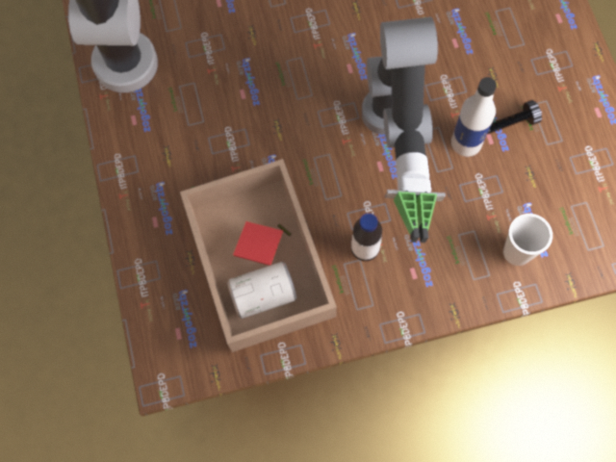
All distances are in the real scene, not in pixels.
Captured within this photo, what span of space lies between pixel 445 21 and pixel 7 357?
140.6cm

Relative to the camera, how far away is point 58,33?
2511 mm

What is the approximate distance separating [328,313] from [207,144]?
0.429m

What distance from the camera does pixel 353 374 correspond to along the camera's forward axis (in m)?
2.157

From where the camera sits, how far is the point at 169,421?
2129mm

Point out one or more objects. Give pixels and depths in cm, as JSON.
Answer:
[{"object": "bolt", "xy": [526, 115], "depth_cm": 161.5}, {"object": "bottle", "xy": [367, 238], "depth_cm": 144.7}]

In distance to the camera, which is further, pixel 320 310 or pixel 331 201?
pixel 331 201

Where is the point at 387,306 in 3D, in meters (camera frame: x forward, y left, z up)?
(1.529, -0.146, -0.139)

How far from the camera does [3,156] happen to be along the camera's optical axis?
7.817ft

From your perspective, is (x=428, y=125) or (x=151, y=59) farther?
(x=151, y=59)

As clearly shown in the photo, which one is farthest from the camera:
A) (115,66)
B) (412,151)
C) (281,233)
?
(115,66)

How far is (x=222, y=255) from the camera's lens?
5.137ft

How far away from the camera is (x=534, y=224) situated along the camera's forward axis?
1490 mm

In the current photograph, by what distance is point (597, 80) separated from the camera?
1.670 m

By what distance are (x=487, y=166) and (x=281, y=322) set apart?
1.695ft

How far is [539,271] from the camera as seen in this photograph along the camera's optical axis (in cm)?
154.4

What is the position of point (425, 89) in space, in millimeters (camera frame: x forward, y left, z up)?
(1672, -238, 284)

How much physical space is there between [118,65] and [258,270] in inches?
20.01
